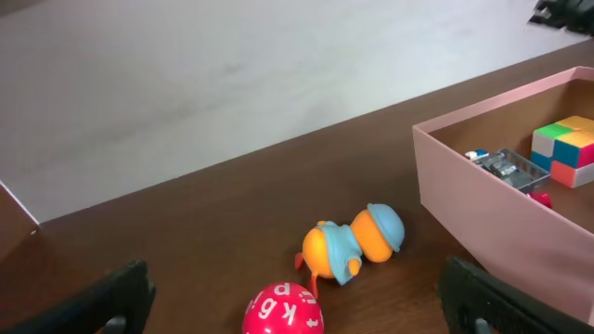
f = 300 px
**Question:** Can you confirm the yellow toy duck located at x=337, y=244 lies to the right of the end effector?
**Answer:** yes

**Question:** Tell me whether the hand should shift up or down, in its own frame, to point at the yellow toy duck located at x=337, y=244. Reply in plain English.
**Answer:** In the gripper's own frame, the vertical direction toward the yellow toy duck located at x=337, y=244 is down.

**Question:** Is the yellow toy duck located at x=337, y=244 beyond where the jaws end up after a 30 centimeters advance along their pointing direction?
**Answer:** no

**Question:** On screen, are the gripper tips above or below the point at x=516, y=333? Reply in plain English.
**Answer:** The gripper tips appear above the point at x=516, y=333 in the photo.

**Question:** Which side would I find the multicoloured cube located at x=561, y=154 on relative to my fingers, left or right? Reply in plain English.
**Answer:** To bring the tool in line with the multicoloured cube located at x=561, y=154, nudge it right.

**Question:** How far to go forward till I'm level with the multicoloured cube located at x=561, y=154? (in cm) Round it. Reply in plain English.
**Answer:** The approach-axis offset between the TCP and the multicoloured cube located at x=561, y=154 is 21 centimeters.

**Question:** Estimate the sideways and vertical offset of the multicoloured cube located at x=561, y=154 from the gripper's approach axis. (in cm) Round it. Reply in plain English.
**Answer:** Aligning the claw with the multicoloured cube located at x=561, y=154 in the gripper's frame takes 27 centimeters to the right and 5 centimeters down.

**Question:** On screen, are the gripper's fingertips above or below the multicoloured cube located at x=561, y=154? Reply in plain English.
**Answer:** The gripper's fingertips appear below the multicoloured cube located at x=561, y=154 in the image.

